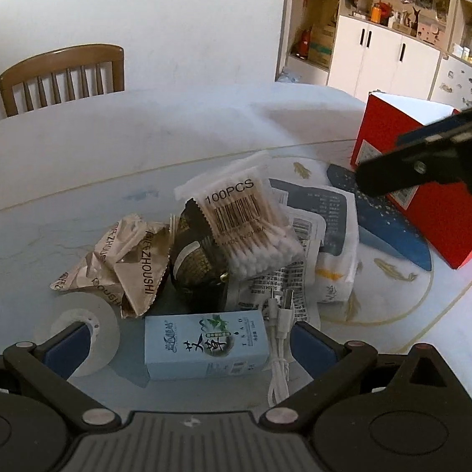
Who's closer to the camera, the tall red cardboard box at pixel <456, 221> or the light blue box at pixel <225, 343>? Of the tall red cardboard box at pixel <456, 221> and the light blue box at pixel <225, 343>, the lower depth value goes to the light blue box.
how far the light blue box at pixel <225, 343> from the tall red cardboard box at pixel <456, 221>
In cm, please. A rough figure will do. The vector from the light blue box at pixel <225, 343> to the tall red cardboard box at pixel <456, 221> has a length of 28 cm.
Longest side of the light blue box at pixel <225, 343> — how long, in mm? In the real world, the longest dimension of the light blue box at pixel <225, 343> is about 71 mm.
